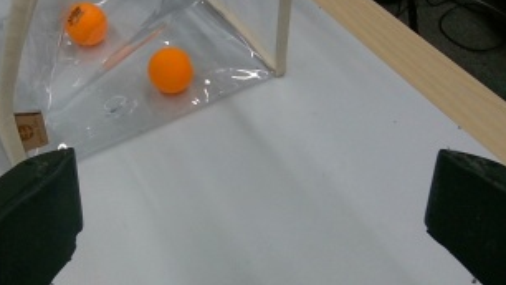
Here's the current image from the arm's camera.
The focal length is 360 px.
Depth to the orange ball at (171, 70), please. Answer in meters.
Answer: 0.307 meters
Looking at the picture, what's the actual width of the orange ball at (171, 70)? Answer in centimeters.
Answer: 3.7 centimeters
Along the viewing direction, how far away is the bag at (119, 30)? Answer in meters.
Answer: 0.378 meters
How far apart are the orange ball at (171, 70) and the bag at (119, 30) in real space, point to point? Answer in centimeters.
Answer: 11.1 centimeters
